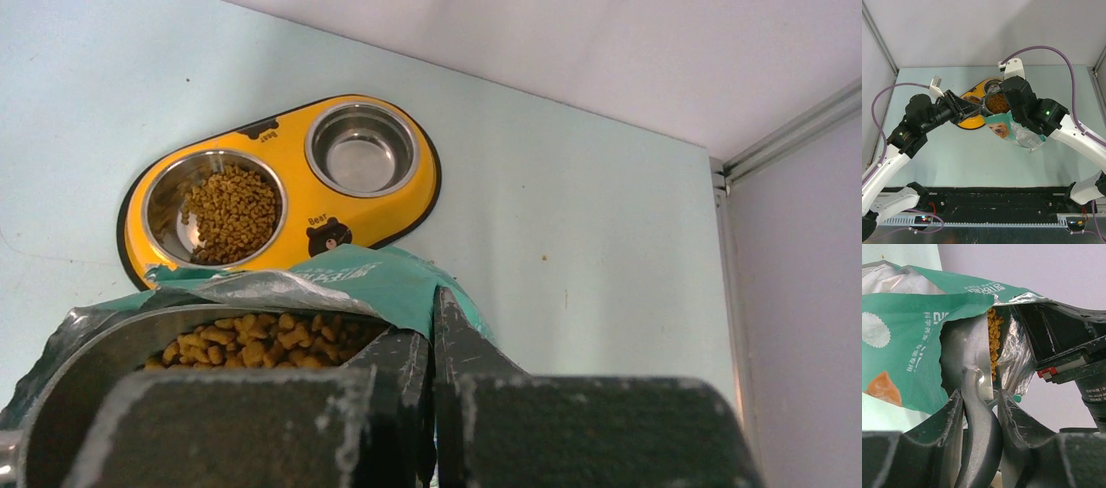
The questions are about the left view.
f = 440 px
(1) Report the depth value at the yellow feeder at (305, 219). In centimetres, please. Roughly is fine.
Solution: 47 centimetres
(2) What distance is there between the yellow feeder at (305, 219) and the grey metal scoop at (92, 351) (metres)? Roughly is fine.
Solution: 0.35 metres
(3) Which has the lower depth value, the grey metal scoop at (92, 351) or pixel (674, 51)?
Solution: the grey metal scoop at (92, 351)
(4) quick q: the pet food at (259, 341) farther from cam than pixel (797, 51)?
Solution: nope
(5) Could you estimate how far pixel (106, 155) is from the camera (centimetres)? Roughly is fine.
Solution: 49 centimetres
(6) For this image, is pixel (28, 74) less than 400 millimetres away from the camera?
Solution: nope
